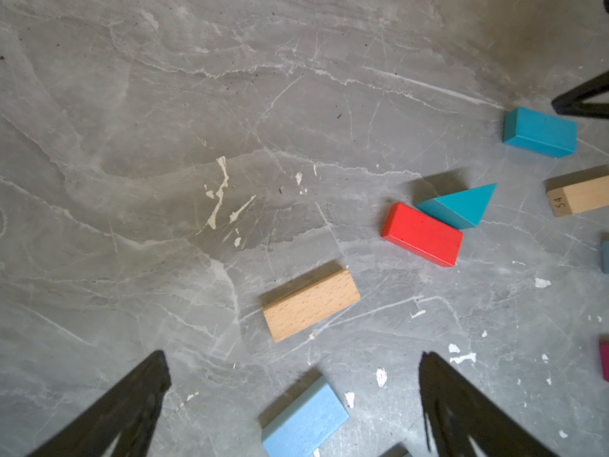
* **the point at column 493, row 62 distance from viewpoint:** 27.0 cm
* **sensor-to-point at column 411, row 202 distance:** 23.5 cm
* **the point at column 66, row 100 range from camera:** 20.7 cm
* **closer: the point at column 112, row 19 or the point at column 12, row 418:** The point at column 12, row 418
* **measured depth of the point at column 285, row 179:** 22.4 cm
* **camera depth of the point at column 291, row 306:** 19.5 cm
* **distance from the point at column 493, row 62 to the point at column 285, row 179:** 24.5 cm
